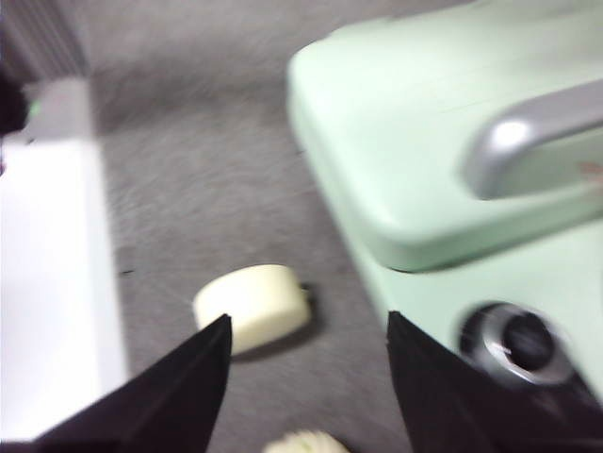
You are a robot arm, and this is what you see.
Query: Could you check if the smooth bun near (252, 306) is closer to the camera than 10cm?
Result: No.
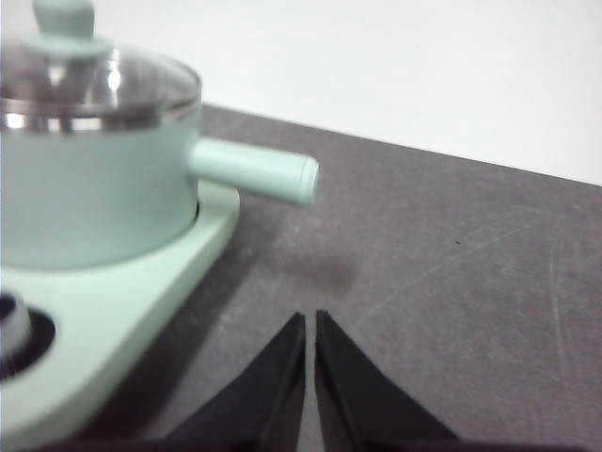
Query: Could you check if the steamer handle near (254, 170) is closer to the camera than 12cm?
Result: No.
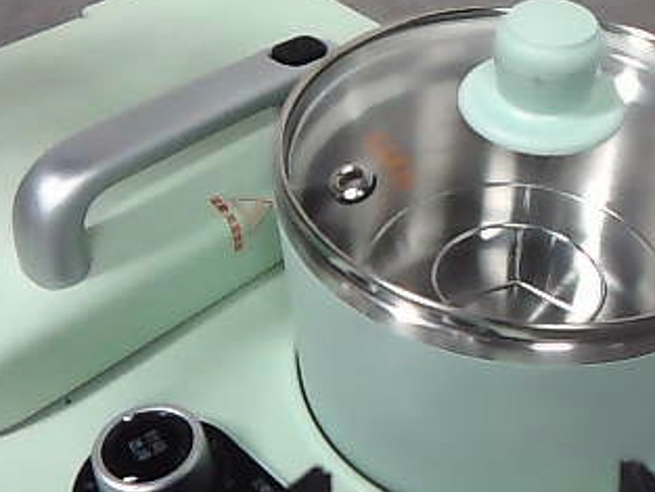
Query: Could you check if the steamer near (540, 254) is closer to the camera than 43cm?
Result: Yes.
